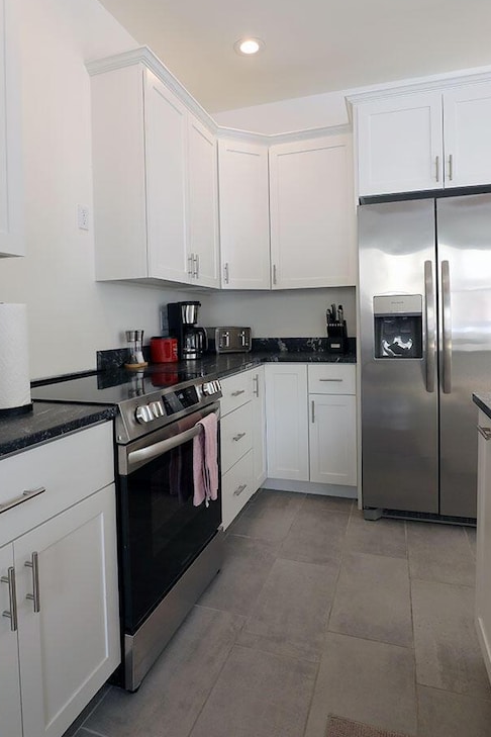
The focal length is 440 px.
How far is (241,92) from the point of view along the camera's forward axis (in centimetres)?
316

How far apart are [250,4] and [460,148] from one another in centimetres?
141

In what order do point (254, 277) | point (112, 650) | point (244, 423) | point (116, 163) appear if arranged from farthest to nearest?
1. point (254, 277)
2. point (244, 423)
3. point (116, 163)
4. point (112, 650)

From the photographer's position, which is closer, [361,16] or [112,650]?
[112,650]

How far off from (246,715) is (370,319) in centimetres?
192

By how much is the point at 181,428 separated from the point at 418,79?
302 cm

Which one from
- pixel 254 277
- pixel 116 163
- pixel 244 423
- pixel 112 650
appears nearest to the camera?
pixel 112 650

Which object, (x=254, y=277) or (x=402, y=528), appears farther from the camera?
(x=254, y=277)

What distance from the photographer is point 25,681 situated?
3.53ft

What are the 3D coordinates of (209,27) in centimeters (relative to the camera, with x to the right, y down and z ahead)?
(-21, -196, 239)

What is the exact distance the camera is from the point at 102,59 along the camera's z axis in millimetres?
2082

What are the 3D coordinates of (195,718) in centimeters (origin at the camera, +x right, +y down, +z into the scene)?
(-15, 103, 141)

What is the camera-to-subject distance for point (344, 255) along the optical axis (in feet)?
9.90

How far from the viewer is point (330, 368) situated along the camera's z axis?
112 inches

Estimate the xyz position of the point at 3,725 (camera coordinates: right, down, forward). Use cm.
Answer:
(-53, 77, 102)

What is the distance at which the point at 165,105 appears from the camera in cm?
225

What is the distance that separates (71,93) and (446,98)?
2.06 metres

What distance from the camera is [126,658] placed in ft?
4.76

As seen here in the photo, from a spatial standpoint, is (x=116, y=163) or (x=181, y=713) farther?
(x=116, y=163)

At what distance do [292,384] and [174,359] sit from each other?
790 mm

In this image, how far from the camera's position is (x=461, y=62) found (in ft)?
9.44

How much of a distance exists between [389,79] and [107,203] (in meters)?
2.30

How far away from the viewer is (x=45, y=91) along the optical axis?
73.4 inches
